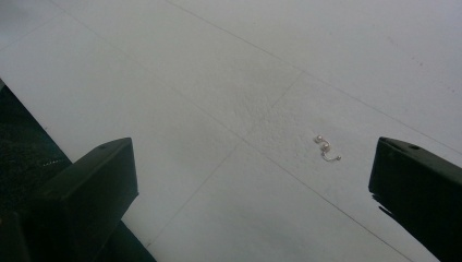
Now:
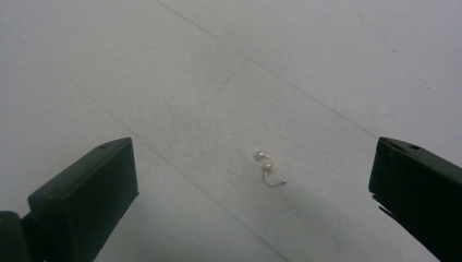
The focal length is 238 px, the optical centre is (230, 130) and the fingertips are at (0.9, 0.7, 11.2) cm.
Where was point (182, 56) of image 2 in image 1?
[253, 71]
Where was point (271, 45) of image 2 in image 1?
[320, 62]
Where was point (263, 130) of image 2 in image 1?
[319, 122]
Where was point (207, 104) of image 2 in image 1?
[275, 104]
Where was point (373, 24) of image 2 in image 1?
[401, 45]
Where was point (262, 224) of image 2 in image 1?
[323, 188]
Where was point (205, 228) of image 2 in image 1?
[280, 190]
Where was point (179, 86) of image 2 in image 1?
[253, 92]
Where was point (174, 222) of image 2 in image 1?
[257, 185]
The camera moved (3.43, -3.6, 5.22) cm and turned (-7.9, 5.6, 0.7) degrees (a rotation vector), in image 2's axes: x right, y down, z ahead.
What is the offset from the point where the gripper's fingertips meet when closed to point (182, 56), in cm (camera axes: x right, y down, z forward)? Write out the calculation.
In image 1: (253, 71)
Lens distortion: small
Without the rotation = (253, 71) rotated by (7.9, -5.6, -0.7) degrees = (229, 35)
Shift in x = 229 − 182 = 47 px
Pixels from centre = 229 − 230 = -1 px
Depth = (focal length × move right − pixels from centre × move ahead) / shift = (238 × 3.43 − (-1) × 5.22) / 47 = (816.34 − (-5.22)) / 47 = 821.56 / 47 = 17.5 cm
Right of the camera = (x − centre x) × depth / focal length = (182 − 230) × 17.5 / 238 = -3.5 cm
Down from the camera = (y − centre y) × depth / focal length = (56 − 130) × 17.5 / 238 = -5.4 cm
From the fingertips = (right, down, depth) − fingertips = (-3.5, -5.4, 17.5) − (0.9, 0.7, 11.2) = (-4.4, -6.1, 6.3) cm
Would the fingertips close on that exact spot? no
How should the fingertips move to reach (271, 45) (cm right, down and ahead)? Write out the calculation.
In image 1: (320, 62)
Lens distortion: small
Without the rotation = (320, 62) rotated by (7.9, -5.6, -0.7) degrees = (297, 27)
Shift in x = 297 − 271 = 26 px
Pixels from centre = 297 − 230 = 67 px
Depth = (focal length × move right − pixels from centre × move ahead) / shift = (238 × 3.43 − 67 × 5.22) / 26 = (816.34 − 349.74) / 26 = 466.6 / 26 = 17.9 cm
Right of the camera = (x − centre x) × depth / focal length = (271 − 230) × 17.9 / 238 = 3.1 cm
Down from the camera = (y − centre y) × depth / focal length = (45 − 130) × 17.9 / 238 = -6.4 cm
From the fingertips = (right, down, depth) − fingertips = (3.1, -6.4, 17.9) − (0.9, 0.7, 11.2) = (2.2, -7.1, 6.7) cm
Would the fingertips close on that exact spot? no
